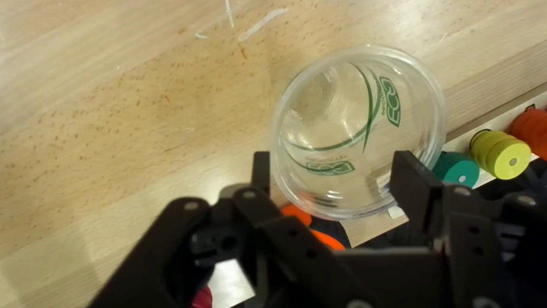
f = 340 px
<question>What distance separates pixel (130, 159) from the camera?
(A) 0.268 meters (B) 0.175 meters (C) 0.114 meters</question>
<answer>A</answer>
<question>Which of these two is further from the camera: pixel (541, 81), pixel (281, 43)?
(A) pixel (541, 81) (B) pixel (281, 43)</question>
<answer>A</answer>
<question>nearer the camera? pixel (68, 199) or pixel (491, 222)
(A) pixel (68, 199) (B) pixel (491, 222)</question>
<answer>B</answer>
<question>Give the depth of pixel (530, 155) relative to the camera.
(A) 0.134 meters (B) 0.290 meters (C) 1.357 meters (D) 0.628 meters</question>
<answer>B</answer>
<question>Where along the depth axis is pixel (480, 260), counting from the camera?
(A) 0.080 meters (B) 0.118 meters</question>
<answer>A</answer>
